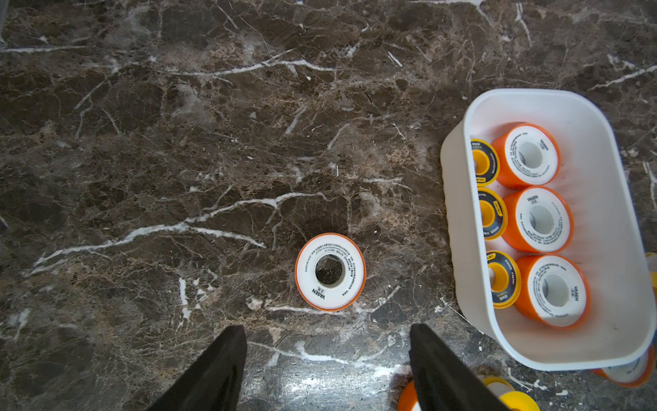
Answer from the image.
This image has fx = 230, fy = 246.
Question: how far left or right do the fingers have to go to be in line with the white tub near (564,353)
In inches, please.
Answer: Something like 8.5 inches to the right.

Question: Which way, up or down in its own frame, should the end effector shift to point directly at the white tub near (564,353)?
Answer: To aim directly at the white tub near (564,353), the end effector must shift, in its own frame, down.

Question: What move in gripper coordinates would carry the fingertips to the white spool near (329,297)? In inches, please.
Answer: The gripper should go 0.2 inches to the right, 3.6 inches down and 4.0 inches forward.

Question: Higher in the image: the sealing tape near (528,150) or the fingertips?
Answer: The sealing tape near (528,150) is higher in the image.

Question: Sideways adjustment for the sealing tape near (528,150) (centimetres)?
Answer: 23.9 centimetres to the right, approximately.

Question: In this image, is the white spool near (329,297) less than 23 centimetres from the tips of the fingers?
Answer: Yes

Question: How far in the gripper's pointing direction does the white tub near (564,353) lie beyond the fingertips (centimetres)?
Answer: About 6.6 centimetres along the axis.

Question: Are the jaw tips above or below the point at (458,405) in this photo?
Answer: In the photo, the jaw tips are above the point at (458,405).

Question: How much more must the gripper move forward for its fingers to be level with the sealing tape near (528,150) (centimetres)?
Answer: Approximately 20.7 centimetres.

